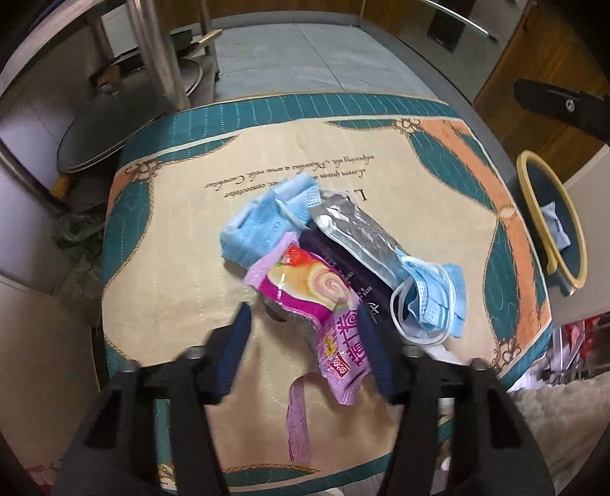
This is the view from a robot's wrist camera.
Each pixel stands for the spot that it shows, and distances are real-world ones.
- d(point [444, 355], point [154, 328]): 20.9 centimeters
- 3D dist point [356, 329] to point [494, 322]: 17.4 centimeters
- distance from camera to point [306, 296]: 12.2 centimeters
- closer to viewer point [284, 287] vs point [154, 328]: point [284, 287]
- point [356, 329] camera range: 12.4 centimeters
